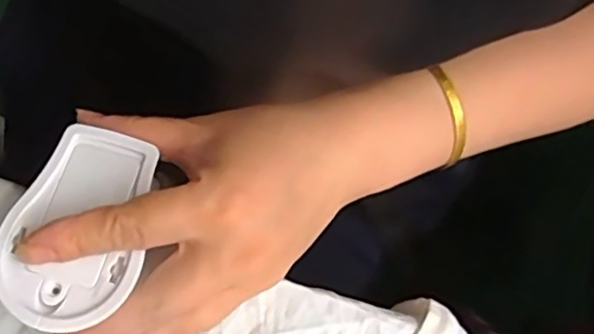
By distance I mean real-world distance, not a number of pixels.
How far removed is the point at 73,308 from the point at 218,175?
8.1cm

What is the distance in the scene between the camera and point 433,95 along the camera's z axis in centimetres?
31.1

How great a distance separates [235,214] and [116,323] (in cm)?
6.8

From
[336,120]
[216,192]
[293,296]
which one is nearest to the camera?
[216,192]

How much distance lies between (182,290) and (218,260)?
0.02m

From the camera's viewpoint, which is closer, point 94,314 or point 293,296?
point 94,314

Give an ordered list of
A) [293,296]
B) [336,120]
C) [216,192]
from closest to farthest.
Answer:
[216,192] < [336,120] < [293,296]

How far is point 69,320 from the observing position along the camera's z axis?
256 millimetres

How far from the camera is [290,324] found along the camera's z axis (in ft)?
1.03

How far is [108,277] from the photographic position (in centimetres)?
26.6

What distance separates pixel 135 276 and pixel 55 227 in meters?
0.04

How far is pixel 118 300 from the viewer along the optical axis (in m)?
0.26

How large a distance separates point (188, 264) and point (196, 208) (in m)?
0.03

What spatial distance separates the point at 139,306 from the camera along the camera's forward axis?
262mm

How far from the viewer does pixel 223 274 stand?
26.9cm

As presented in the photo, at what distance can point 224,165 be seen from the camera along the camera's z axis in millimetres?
264

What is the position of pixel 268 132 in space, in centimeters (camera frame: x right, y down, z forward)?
(-1.3, -1.5, 27.9)

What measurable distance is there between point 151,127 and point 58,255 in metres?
0.07

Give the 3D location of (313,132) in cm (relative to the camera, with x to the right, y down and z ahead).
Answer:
(0.7, -1.5, 28.3)

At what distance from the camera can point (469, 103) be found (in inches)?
12.86

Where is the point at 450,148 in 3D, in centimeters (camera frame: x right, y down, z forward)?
(7.4, -0.9, 32.7)
